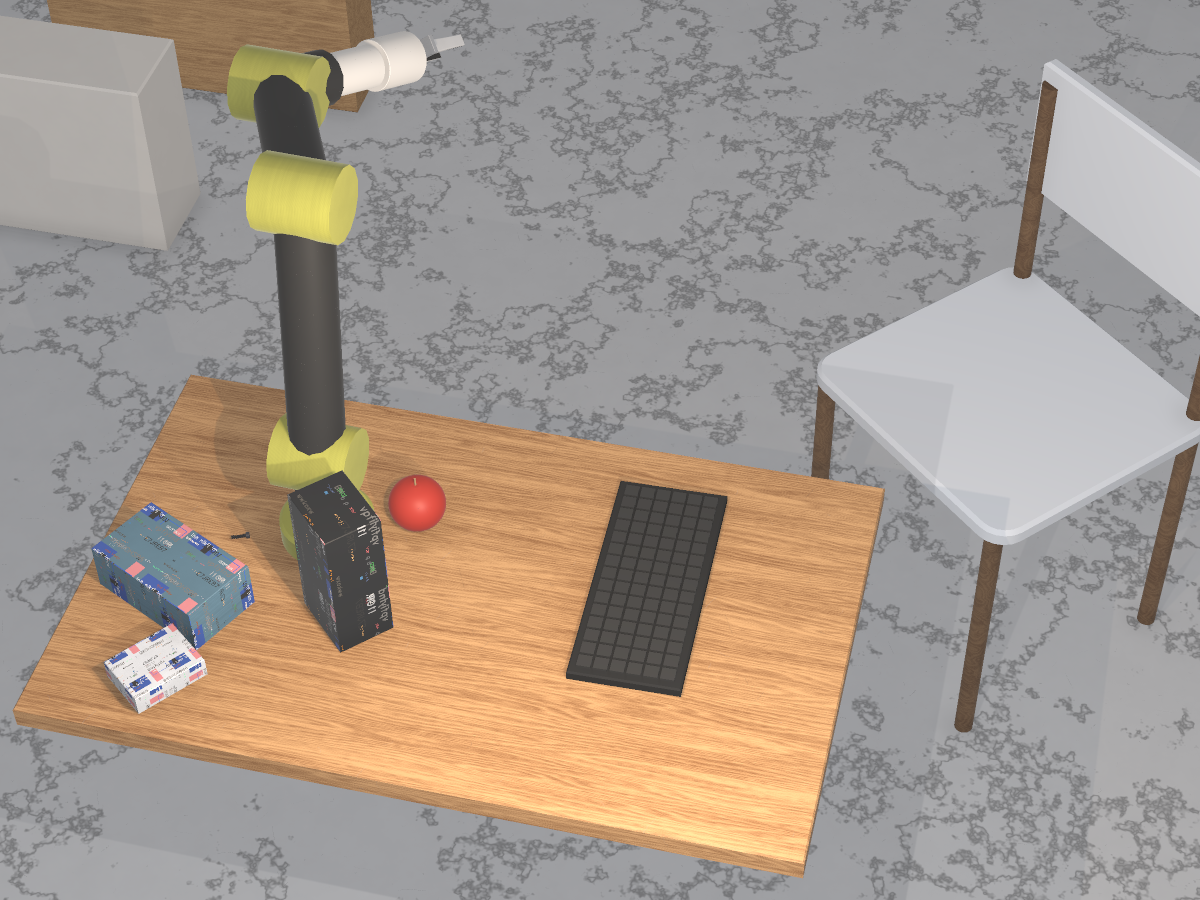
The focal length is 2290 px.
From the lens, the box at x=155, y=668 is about 2.5 m away.
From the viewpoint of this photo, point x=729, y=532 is 2.7 m away.
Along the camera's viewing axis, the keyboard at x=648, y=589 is 2.6 m out.
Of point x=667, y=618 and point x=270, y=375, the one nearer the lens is point x=667, y=618.
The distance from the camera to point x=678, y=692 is 2.5 m.
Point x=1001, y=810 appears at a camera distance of 3.4 m.
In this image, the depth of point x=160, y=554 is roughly 2.6 m.
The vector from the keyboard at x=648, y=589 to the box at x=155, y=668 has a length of 0.6 m.
